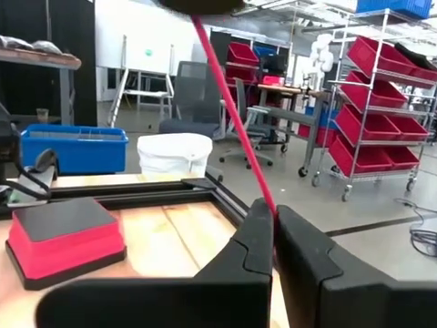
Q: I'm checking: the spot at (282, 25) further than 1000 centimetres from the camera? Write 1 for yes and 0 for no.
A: 0
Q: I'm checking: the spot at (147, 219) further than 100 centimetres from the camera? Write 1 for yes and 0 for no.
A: 0
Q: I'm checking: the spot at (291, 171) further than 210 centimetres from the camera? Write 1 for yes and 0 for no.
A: 1
